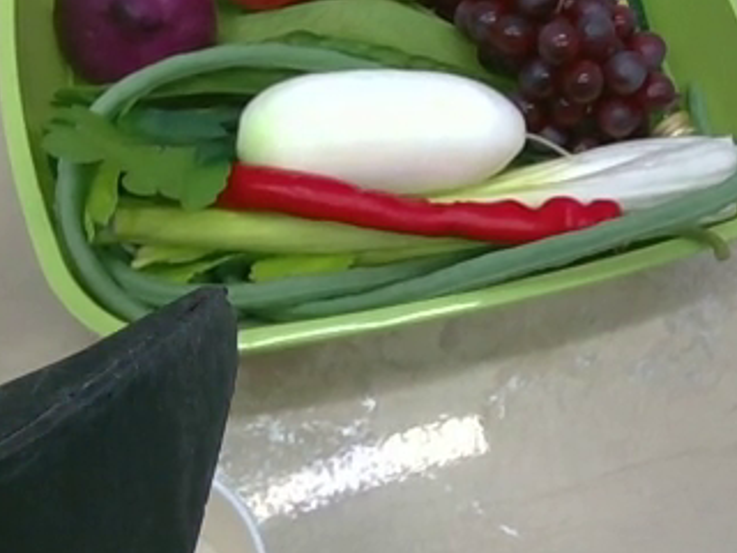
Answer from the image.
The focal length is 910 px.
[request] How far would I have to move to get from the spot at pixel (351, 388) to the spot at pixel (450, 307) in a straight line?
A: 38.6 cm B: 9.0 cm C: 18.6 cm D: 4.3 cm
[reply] B
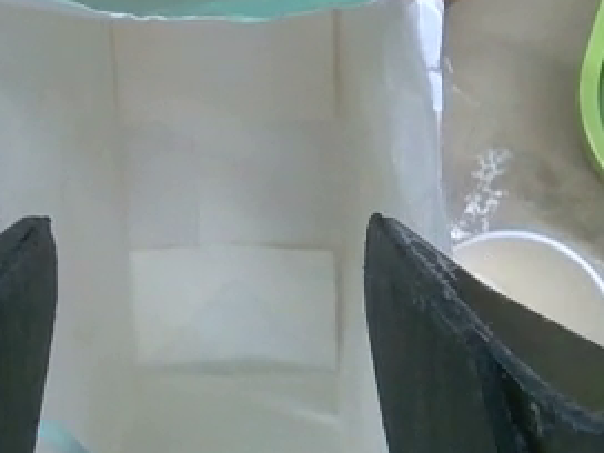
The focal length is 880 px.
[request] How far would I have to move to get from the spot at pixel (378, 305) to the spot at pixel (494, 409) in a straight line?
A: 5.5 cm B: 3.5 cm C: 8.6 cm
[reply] A
